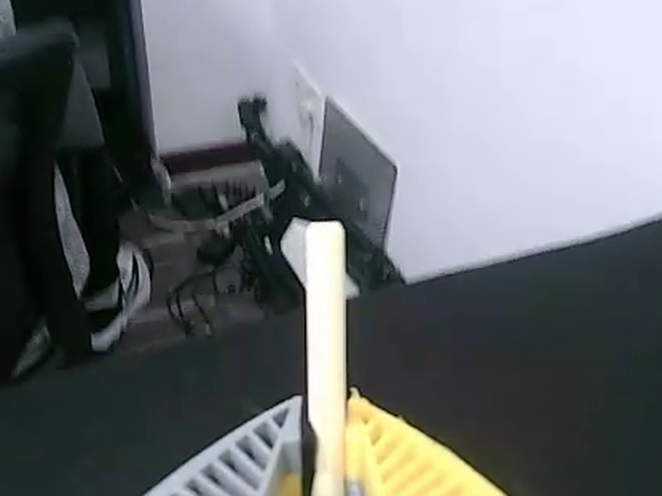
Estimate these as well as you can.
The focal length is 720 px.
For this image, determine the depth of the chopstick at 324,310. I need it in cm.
13.4
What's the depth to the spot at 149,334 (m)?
1.539
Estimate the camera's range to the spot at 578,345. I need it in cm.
49.6
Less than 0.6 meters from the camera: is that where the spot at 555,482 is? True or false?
True
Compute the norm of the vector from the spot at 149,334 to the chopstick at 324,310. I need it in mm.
1467
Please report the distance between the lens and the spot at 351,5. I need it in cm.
135.0
